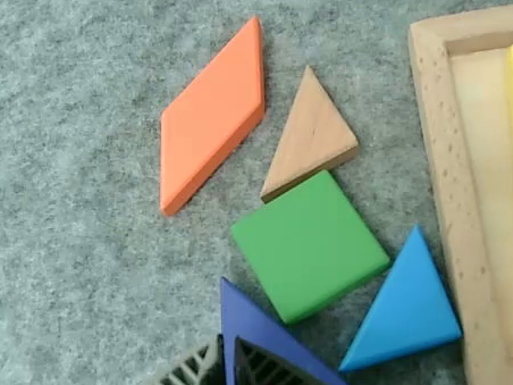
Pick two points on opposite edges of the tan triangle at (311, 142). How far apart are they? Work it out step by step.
True span ≈ 2.3 cm
Edge pixels: (282, 132), (351, 157)
Span in pixels = √((351 - 282)² + (157 - 132)²) = 73 px
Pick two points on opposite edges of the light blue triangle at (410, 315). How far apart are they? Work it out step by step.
True span ≈ 2.3 cm
Edge pixels: (376, 297), (455, 339)
Span in pixels = √((455 - 376)² + (339 - 297)²) = 89 px
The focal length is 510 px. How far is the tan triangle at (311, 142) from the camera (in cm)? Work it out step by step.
Depth = focal length × true span / span in pixels = 510 × 2.3 / 73 = 16.1 cm
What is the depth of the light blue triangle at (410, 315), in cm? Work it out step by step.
Depth = focal length × true span / span in pixels = 510 × 2.3 / 89 = 13.2 cm
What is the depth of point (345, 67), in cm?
17.2
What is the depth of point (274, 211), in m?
0.152
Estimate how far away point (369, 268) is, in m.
0.144
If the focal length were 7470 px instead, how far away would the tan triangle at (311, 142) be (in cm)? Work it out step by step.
Depth = focal length × true span / span in pixels = 7470 × 2.3 / 73 = 235.4 cm
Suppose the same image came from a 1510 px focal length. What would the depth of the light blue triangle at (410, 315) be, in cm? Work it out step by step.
Depth = focal length × true span / span in pixels = 1510 × 2.3 / 89 = 39.0 cm
